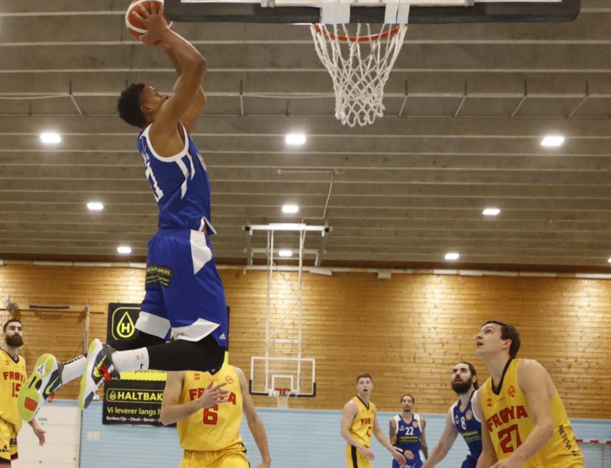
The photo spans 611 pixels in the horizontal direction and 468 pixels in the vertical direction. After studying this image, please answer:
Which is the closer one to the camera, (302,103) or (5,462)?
(5,462)

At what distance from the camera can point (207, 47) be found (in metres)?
13.2

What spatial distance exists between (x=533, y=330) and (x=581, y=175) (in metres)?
7.42

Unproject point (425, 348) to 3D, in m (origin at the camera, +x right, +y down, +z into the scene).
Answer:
(3.62, 3.46, 23.33)

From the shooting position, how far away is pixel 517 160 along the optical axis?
16757 mm

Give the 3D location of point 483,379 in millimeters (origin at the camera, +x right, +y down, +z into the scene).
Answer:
(5127, 4197, 22335)

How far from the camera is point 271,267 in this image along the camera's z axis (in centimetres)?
2317

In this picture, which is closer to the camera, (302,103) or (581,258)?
(302,103)

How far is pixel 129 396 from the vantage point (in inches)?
897

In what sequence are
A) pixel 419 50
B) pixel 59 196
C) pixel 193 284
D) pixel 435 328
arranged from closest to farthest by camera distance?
pixel 193 284 < pixel 419 50 < pixel 59 196 < pixel 435 328

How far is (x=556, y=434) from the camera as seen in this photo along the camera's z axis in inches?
173

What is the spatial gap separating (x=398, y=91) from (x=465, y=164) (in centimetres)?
364

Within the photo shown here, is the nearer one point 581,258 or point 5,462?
point 5,462

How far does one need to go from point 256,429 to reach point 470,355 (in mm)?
18364

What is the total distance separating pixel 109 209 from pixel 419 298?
9610 millimetres

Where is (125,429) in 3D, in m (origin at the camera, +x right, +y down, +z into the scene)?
(-5.35, 5.80, 22.82)

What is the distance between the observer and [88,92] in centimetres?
1430

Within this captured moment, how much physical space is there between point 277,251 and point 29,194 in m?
7.15

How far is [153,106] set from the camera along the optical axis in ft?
15.2

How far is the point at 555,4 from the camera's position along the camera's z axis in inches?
239

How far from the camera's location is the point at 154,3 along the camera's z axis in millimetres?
4309

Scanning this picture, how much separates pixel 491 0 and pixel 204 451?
4.02m

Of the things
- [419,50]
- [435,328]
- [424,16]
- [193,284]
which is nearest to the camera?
[193,284]
